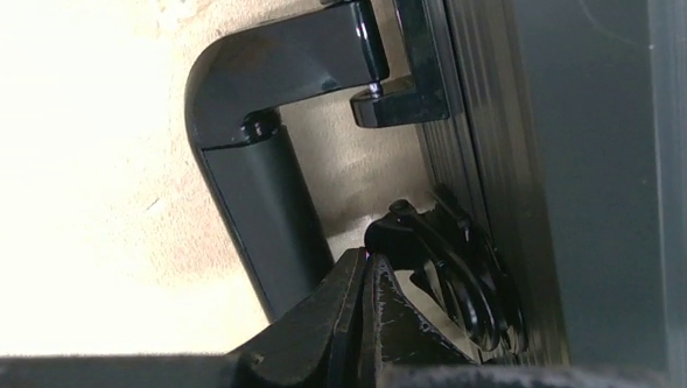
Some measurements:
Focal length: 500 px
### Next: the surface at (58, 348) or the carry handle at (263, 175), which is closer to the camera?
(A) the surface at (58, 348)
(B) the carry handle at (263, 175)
(B) the carry handle at (263, 175)

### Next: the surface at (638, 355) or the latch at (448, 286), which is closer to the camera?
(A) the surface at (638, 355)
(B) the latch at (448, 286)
(A) the surface at (638, 355)

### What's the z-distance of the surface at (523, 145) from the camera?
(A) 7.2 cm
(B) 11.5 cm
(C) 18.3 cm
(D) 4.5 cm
(A) 7.2 cm

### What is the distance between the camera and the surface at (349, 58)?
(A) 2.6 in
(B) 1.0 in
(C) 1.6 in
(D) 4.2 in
(D) 4.2 in

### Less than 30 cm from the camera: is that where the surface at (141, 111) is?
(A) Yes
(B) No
(A) Yes

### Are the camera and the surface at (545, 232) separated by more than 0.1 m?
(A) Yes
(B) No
(B) No

